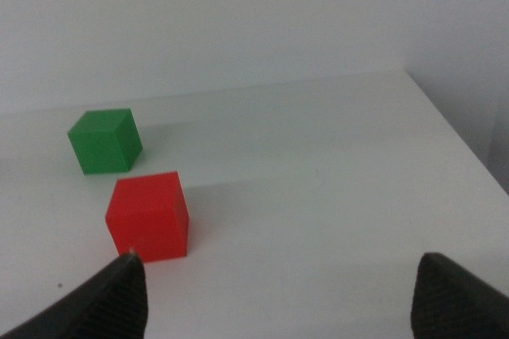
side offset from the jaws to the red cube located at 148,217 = Left by 8.6 centimeters
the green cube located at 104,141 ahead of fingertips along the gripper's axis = 32.9 centimeters
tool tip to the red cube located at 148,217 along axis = 18.7 centimeters
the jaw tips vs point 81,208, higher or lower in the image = Lower
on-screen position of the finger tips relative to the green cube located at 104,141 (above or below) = Below
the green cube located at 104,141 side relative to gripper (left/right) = Left
